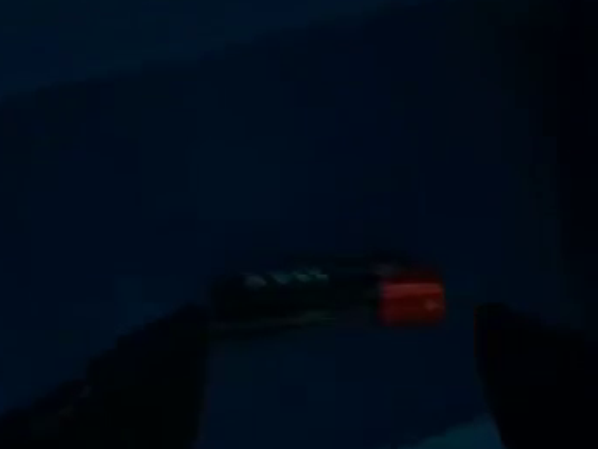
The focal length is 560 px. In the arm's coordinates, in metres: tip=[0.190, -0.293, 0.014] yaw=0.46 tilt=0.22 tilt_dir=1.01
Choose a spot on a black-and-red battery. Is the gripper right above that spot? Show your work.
Black-and-red battery: at (308, 294)
Spot straight below the gripper: (311, 283)
Error right in the image ≈ 0.000 m
Error up in the image ≈ -0.003 m
Image right, in the arm's axes = (cos(yaw), sin(yaw)) = (cos(0.46), sin(0.46)) = (0.896, 0.444)
Image up, in the arm's axes = (-sin(yaw), cos(yaw)) = (-0.444, 0.896)
Move = error right * image right + error up * image up = 0.000 * (0.896, 0.444) + (-0.003) * (-0.444, 0.896) = (0.001, -0.003) m
Goal = tip + move = (0.190, -0.293) + (0.001, -0.003) = (0.191, -0.296) m
Length of the move = sqrt(0.001^2 + (-0.003)^2) = 0.003 m
Lined up (within 0.02 m)? 0.003 < 0.02, so yes
